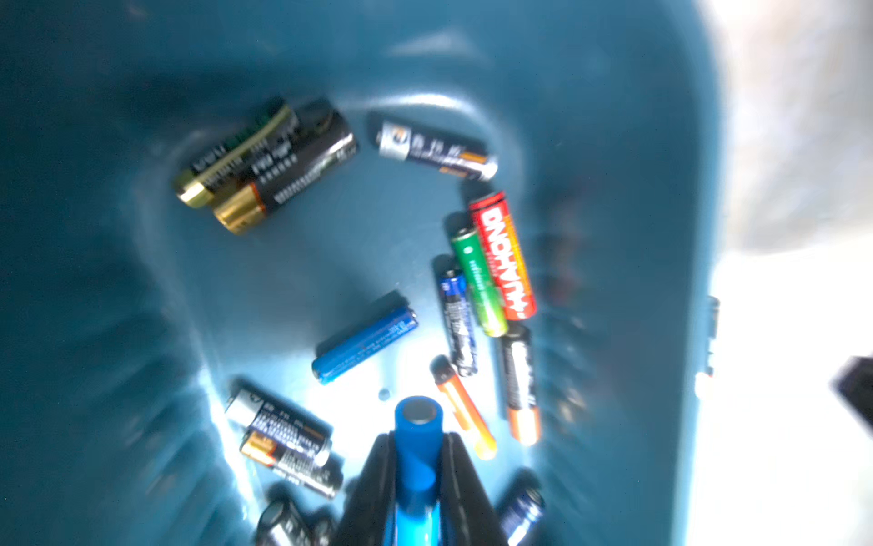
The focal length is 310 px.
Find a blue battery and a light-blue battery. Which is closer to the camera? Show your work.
Blue battery: pixel (398, 323), depth ≈ 12.0 cm
Light-blue battery: pixel (416, 414), depth ≈ 8.5 cm
Comparison: 8.5 < 12.0
Closer: light-blue battery
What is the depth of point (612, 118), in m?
0.07
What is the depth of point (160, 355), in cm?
10.4
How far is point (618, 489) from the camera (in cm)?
10.9
